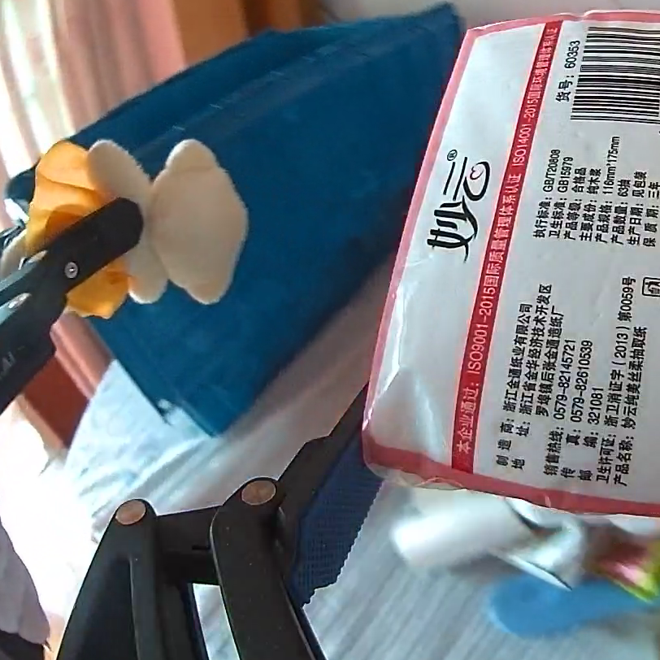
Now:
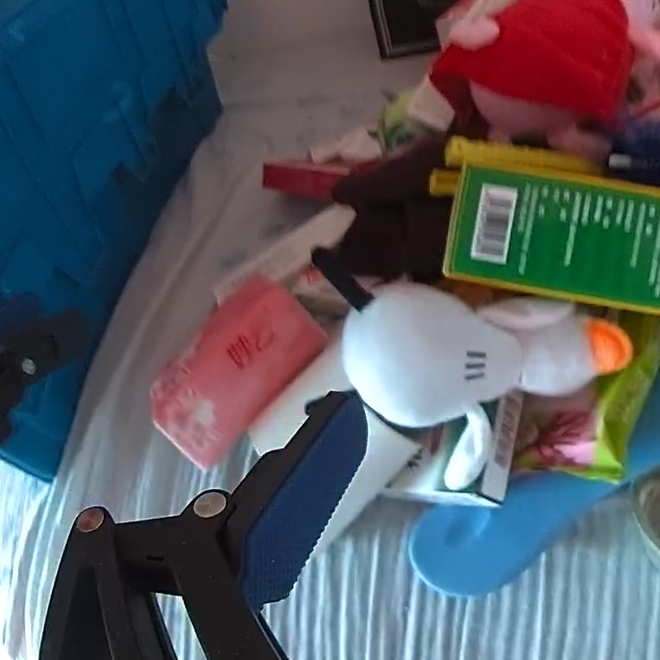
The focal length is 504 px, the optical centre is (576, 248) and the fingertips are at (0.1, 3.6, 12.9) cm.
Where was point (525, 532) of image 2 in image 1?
[575, 611]
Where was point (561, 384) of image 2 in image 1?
[639, 529]
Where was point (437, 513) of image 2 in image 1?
[523, 578]
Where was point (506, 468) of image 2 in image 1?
[582, 567]
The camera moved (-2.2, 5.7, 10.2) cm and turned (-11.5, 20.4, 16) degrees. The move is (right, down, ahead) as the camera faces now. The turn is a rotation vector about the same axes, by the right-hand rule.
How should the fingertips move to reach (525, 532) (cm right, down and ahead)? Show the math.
Same point in image 1: (575, 611)
Lens distortion: too large to triangulate
Depth ≈ 22.0 cm
Right of the camera ≈ -2.5 cm
Down from the camera ≈ 14.1 cm
From the fingertips = (right, down, depth) - fingertips = (-2.5, 14.1, 22.0) - (0.1, 3.6, 12.9) = (-2.6, 10.5, 9.1) cm
Is that point where the fingertips would close? no
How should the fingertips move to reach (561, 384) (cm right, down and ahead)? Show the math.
Same point in image 1: (639, 529)
Lens distortion: too large to triangulate
Depth ≈ 22.6 cm
Right of the camera ≈ -0.7 cm
Down from the camera ≈ 6.3 cm
From the fingertips = (right, down, depth) - fingertips = (-0.7, 6.3, 22.6) - (0.1, 3.6, 12.9) = (-0.8, 2.7, 9.7) cm
Is that point where the fingertips would close? no
